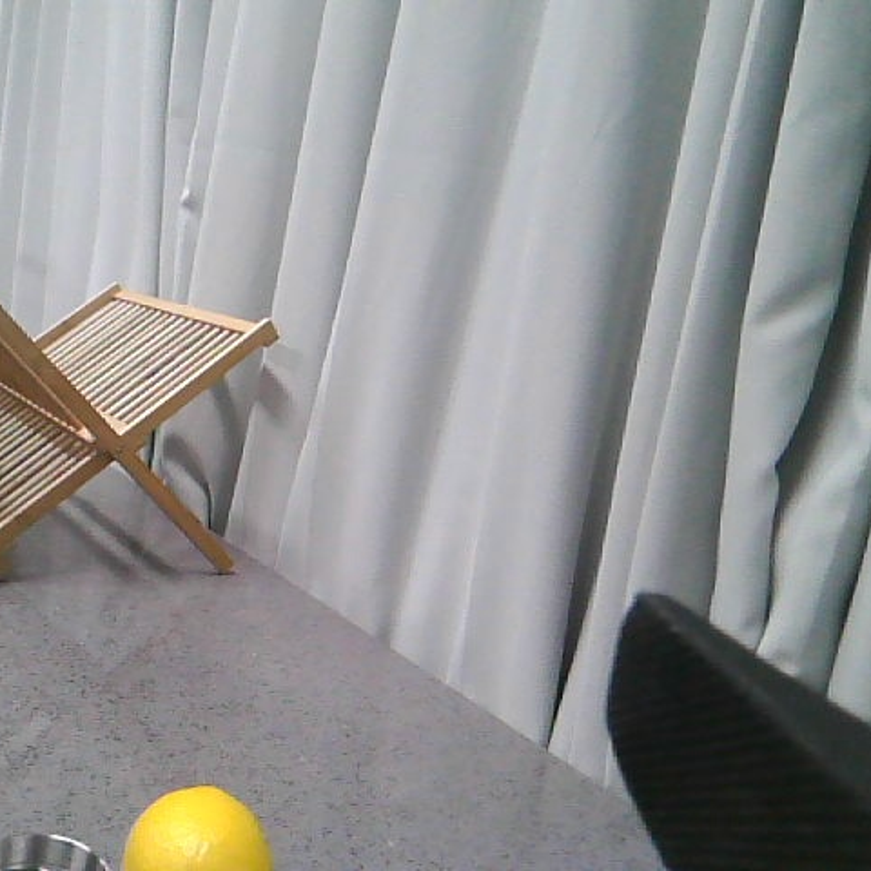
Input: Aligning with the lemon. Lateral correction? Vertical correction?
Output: Left 4.5cm, then down 22.6cm.
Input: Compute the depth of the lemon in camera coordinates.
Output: ~37.8cm.
